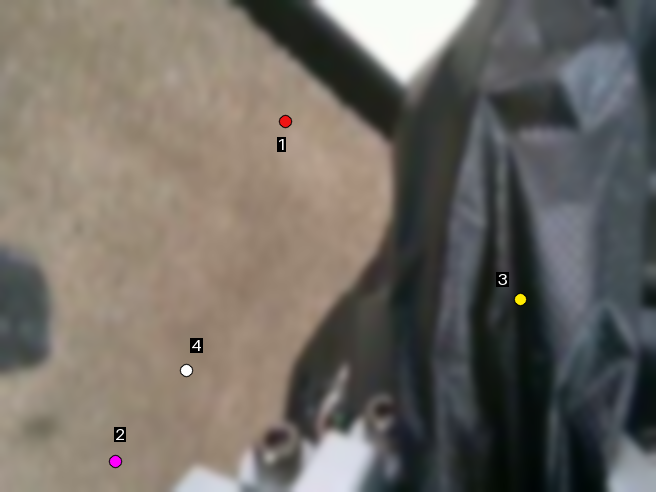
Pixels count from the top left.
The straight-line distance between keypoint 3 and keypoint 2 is 0.33 m.
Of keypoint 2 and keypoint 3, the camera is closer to keypoint 3.
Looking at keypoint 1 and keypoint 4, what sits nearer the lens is keypoint 4.
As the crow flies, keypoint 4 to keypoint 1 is 0.20 m.
